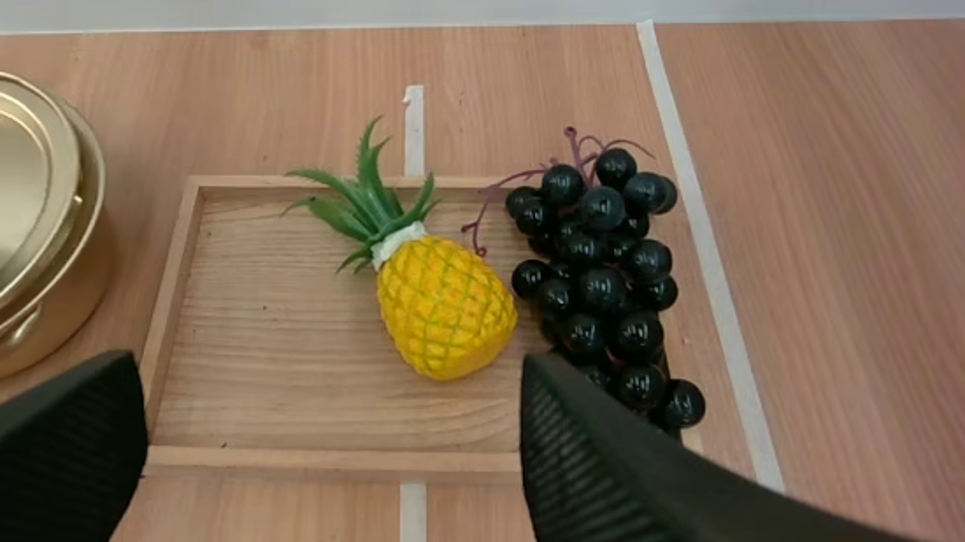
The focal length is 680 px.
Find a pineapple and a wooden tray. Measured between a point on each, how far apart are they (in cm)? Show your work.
Pineapple: pixel (448, 313), depth ~ 29.4 cm
Wooden tray: pixel (276, 374), depth ~ 33.9 cm
Gap in the image plane ~ 9.2 cm
Depth gap = 33.9 - 29.4 = 4.5 cm
Straight-line distance = sqrt(gap in the image plane**2 + depth gap**2) = sqrt(9.2**2 + 4.5**2) = 10.2 cm
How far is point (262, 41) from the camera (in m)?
0.486
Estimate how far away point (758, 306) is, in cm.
35.9
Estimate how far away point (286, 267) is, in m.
0.372
